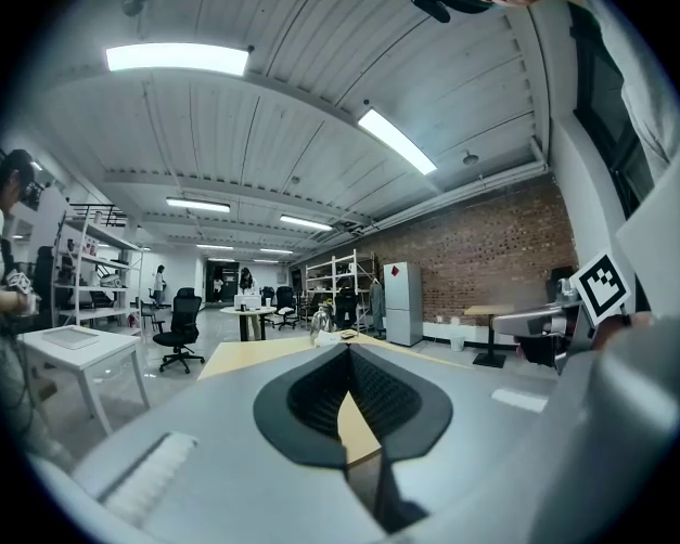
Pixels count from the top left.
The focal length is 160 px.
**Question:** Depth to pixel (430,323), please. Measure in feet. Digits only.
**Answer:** 9.1

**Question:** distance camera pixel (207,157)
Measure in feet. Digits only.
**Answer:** 5.3

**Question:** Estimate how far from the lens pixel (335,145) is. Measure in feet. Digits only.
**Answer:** 5.8

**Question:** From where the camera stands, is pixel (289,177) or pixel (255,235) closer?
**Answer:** pixel (289,177)

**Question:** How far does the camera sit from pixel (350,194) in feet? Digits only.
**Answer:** 9.5

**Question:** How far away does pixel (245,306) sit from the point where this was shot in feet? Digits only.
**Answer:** 7.9

